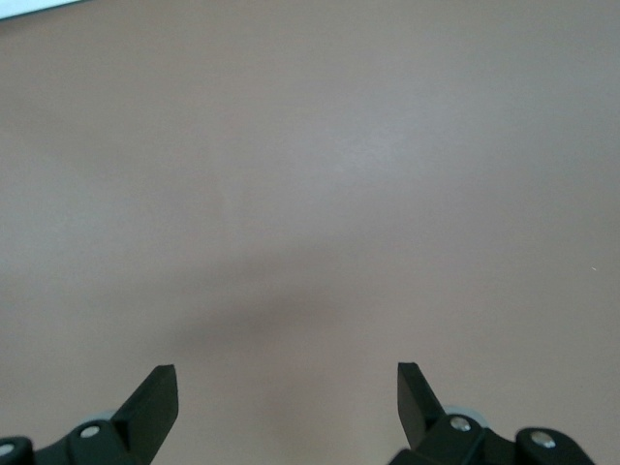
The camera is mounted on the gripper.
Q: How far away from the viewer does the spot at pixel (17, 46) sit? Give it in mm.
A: 596 mm
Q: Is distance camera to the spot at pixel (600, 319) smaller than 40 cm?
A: nope
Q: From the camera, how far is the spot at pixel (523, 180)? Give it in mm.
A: 587 mm
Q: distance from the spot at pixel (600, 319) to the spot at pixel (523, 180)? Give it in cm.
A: 26.3 cm
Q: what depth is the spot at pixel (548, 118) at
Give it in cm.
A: 57.5 cm
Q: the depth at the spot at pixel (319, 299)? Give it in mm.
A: 623 mm
